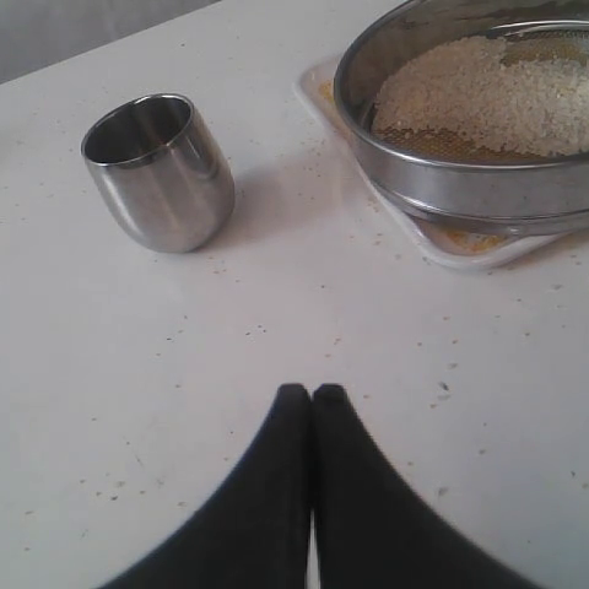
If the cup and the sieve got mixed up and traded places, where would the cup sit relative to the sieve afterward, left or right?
right

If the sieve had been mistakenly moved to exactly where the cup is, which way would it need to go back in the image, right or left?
right

